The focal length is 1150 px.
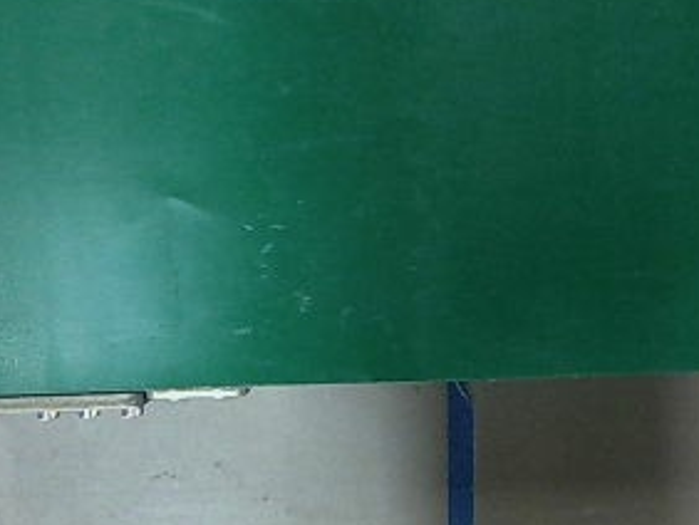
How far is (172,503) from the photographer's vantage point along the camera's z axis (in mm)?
443

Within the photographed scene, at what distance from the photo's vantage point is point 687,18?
0.36 metres

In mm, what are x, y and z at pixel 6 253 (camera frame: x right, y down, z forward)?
(-109, -2, 370)

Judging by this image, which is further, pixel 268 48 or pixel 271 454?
pixel 271 454

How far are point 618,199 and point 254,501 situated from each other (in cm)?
18.5

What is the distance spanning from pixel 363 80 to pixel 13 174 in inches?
4.48

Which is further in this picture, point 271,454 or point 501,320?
point 271,454

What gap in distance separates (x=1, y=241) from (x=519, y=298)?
0.17 m

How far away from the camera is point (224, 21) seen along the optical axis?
36.2 cm

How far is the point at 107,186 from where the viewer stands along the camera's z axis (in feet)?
1.21

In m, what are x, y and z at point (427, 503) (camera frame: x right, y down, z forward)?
(0.030, 0.094, 0.440)

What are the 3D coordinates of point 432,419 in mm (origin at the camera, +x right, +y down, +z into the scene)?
(32, 61, 437)

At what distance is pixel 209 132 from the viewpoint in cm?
36.5

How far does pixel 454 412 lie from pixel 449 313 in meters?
0.08

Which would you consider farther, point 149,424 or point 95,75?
point 149,424

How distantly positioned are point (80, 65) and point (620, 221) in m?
0.17

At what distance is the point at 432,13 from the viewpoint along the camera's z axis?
1.178 feet

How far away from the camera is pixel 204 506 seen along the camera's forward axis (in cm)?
44.3

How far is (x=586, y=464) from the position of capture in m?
0.44

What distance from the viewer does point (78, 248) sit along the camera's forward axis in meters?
0.37

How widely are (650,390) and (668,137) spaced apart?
11.6 cm
